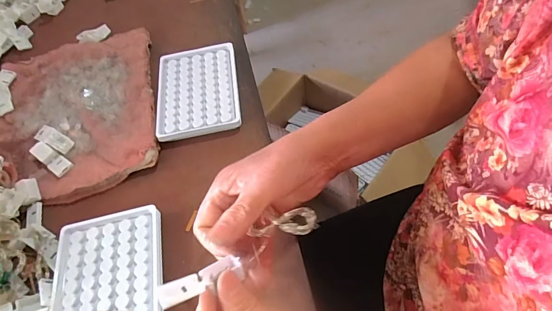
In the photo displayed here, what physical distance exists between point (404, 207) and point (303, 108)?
749 mm

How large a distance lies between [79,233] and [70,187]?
0.188ft

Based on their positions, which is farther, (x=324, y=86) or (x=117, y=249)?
(x=324, y=86)

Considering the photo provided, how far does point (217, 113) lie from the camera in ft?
1.343

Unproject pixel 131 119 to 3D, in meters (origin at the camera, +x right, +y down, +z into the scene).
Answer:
(-0.166, -0.042, 0.418)

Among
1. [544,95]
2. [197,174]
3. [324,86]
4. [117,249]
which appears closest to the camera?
[544,95]

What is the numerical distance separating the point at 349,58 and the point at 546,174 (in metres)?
1.242

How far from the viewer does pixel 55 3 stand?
23.11 inches

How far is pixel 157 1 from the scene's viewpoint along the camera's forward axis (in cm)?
55.6

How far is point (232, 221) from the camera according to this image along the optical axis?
0.770 ft

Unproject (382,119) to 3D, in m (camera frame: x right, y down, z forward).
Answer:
(0.092, -0.031, 0.315)

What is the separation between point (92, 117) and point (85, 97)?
30mm

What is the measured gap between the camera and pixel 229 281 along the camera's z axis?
227 millimetres

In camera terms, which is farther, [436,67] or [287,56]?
[287,56]

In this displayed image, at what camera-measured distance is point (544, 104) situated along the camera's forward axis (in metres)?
0.200

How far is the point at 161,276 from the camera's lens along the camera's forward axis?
0.321 m

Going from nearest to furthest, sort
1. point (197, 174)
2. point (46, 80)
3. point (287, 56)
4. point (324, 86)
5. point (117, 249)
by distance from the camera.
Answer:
point (117, 249)
point (197, 174)
point (46, 80)
point (324, 86)
point (287, 56)

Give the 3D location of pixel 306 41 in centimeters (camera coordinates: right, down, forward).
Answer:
(13.4, -49.7, 158.6)

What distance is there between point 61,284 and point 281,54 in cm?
129.5

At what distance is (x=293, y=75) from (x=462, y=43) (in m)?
0.882

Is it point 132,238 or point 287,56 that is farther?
point 287,56

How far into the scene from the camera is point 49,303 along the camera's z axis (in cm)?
31.6

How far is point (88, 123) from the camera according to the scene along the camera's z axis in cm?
42.8
